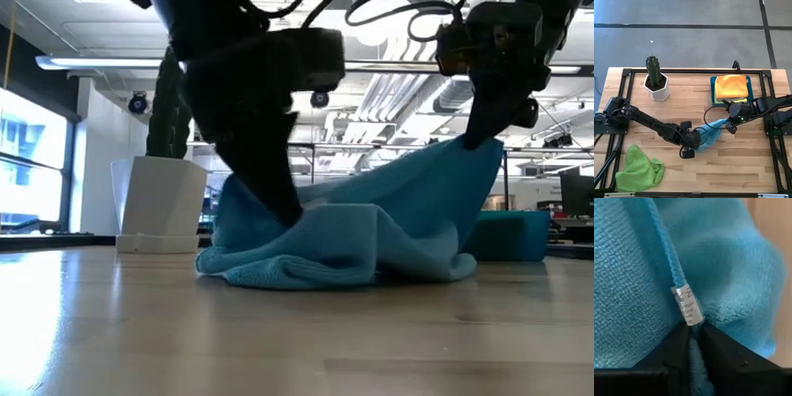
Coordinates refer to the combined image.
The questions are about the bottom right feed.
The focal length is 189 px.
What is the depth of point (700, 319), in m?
0.098
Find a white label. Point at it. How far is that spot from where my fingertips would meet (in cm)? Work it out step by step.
Where the fingertips would meet: at (696, 330), depth ≈ 11.0 cm
White label: at (689, 305), depth ≈ 9.7 cm
Forward = object depth - fingertip depth = 9.7 - 11.0 = -1.3 cm
Right of the fingertips ≈ -0.5 cm
Down from the fingertips ≈ -1.5 cm
Total distance = √(forward² + right² + down²) = √((-1.3)² + (-0.5)² + (-1.5)²) = 2.0 cm
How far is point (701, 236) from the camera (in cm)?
11.9
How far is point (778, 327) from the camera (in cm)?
14.0
